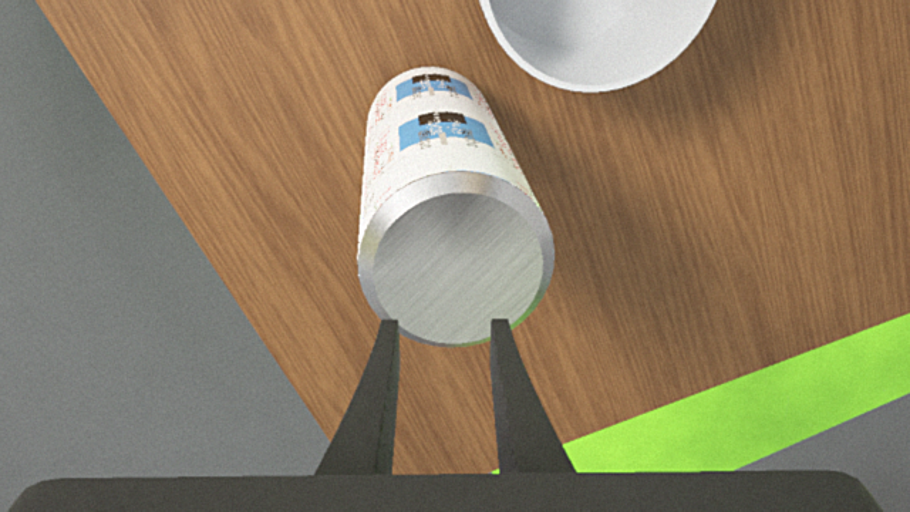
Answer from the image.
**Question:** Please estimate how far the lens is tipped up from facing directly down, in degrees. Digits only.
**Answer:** 27

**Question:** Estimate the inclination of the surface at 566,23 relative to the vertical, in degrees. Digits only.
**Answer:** 90

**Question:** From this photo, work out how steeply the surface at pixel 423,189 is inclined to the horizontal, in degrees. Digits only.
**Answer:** 45

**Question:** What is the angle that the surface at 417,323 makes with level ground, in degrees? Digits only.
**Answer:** 0

